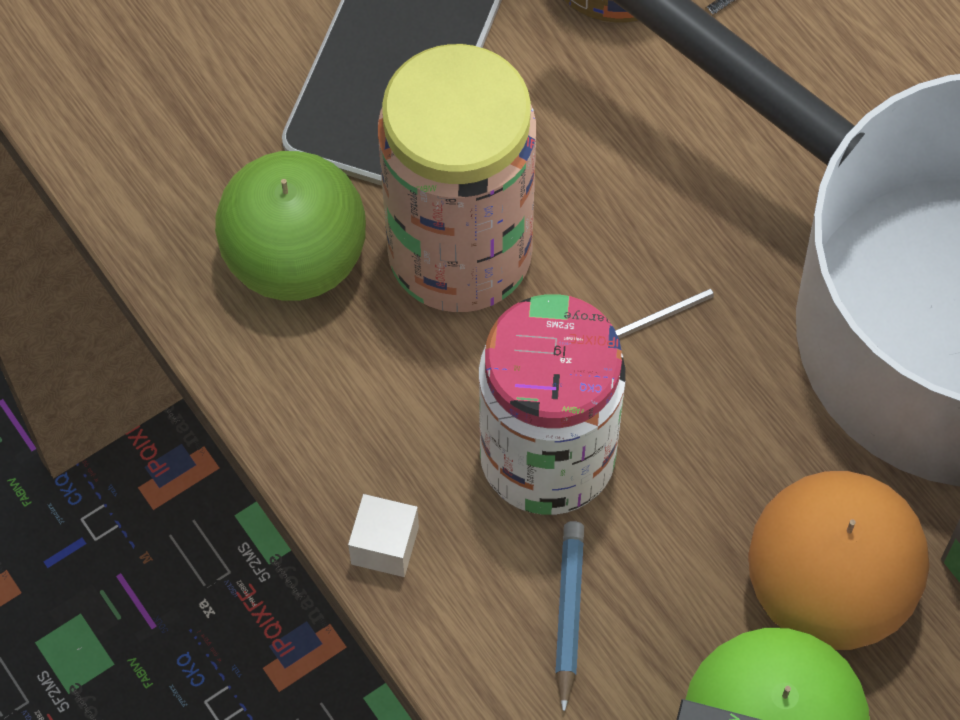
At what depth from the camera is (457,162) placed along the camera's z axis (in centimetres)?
103.6

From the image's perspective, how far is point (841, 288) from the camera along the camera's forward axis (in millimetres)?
1161

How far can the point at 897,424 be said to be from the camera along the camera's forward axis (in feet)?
3.56

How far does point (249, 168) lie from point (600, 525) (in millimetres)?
234

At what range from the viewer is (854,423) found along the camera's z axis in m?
1.12

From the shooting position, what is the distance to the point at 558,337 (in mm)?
1030

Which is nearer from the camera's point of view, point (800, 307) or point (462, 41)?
point (800, 307)

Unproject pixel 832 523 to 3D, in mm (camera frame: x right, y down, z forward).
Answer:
(152, 70, 1037)

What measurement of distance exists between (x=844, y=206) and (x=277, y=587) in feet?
3.17

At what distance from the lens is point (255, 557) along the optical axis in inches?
80.04

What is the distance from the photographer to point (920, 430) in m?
1.08

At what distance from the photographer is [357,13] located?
1224 millimetres

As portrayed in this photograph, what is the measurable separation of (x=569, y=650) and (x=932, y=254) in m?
0.27

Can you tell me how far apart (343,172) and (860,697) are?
345 mm

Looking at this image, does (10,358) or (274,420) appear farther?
(10,358)

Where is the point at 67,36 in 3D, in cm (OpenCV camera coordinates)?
(-21.0, -16.5, 122.8)
